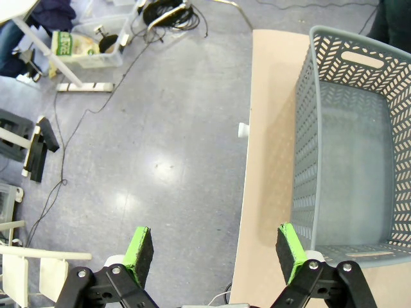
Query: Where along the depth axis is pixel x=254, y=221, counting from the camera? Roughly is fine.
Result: Roughly 33 cm from the viewpoint.
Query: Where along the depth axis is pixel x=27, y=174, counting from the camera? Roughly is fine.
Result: Roughly 132 cm from the viewpoint.
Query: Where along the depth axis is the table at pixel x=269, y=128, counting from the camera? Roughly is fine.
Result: Roughly 36 cm from the viewpoint.
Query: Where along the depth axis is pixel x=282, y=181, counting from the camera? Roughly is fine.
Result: Roughly 34 cm from the viewpoint.
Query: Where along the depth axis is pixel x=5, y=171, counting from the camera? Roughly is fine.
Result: Roughly 138 cm from the viewpoint.
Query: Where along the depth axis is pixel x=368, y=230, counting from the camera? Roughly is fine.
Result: Roughly 31 cm from the viewpoint.
